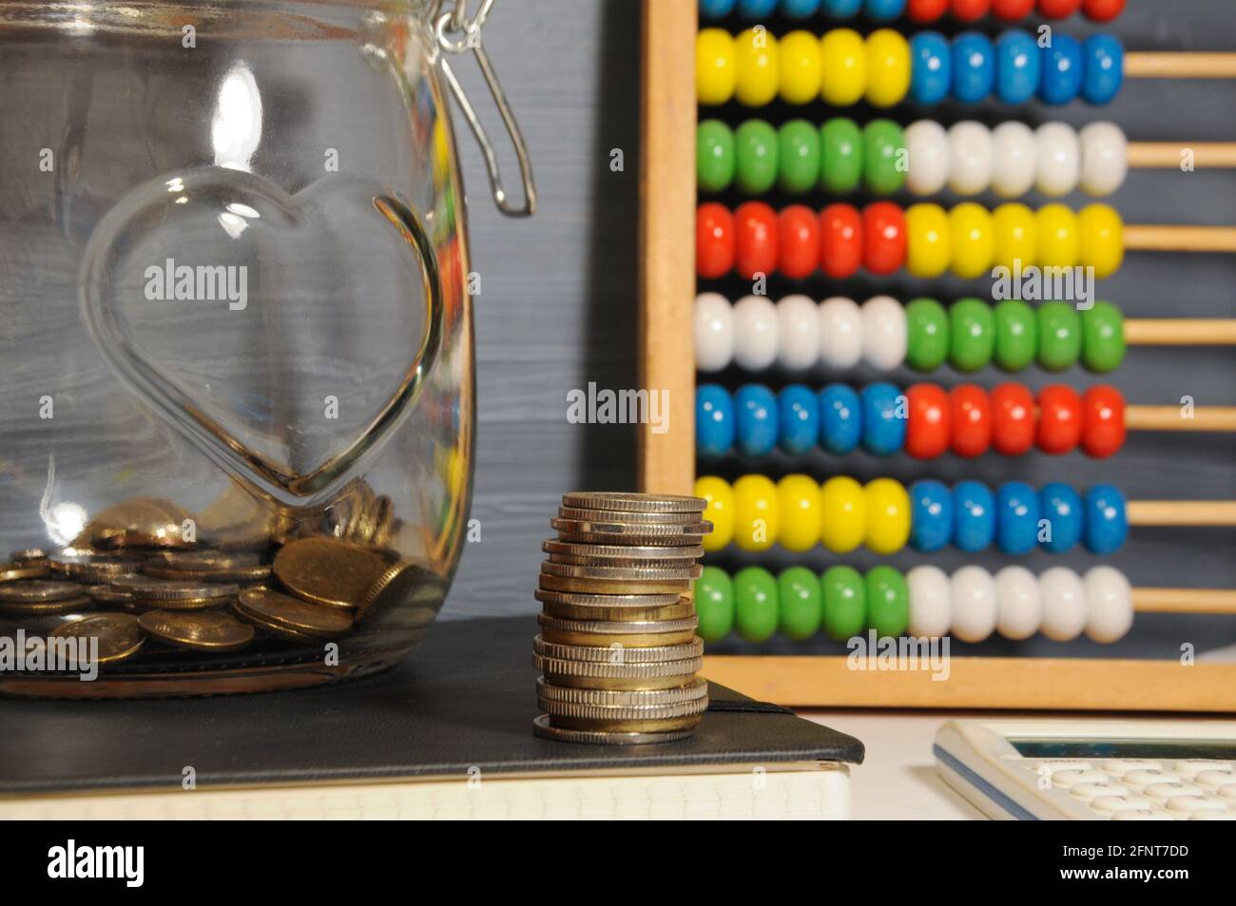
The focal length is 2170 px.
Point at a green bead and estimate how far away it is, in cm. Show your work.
Location: (840, 155)
Endpoints: (839, 194), (840, 116)
Apparent size = sqrt((840 - 839)**2 + (194 - 116)**2) = 78 px
Actual size ~ 1.6 cm
Depth = focal length * actual size / apparent size = 2170 * 1.6 / 78 = 44.5 cm
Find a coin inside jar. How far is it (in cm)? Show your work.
Location: (328, 571)
Endpoints: (275, 565), (381, 576)
Apparent size = sqrt((381 - 275)**2 + (576 - 565)**2) = 107 px
Actual size ~ 1.7 cm
Depth = focal length * actual size / apparent size = 2170 * 1.7 / 107 = 34.5 cm
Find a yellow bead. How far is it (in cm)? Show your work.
Location: (843, 67)
Endpoints: (841, 28), (843, 106)
Apparent size = sqrt((843 - 841)**2 + (106 - 28)**2) = 78 px
Actual size ~ 1.6 cm
Depth = focal length * actual size / apparent size = 2170 * 1.6 / 78 = 44.5 cm
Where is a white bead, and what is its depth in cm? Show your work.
Location: (713, 332)
Endpoints: (713, 293), (713, 370)
Apparent size = 370 - 293 = 77 px
Actual size ~ 1.6 cm
Depth = focal length * actual size / apparent size = 2170 * 1.6 / 77 = 45.1 cm
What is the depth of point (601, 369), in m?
0.474
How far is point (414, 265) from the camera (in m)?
0.359
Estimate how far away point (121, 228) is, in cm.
34.0
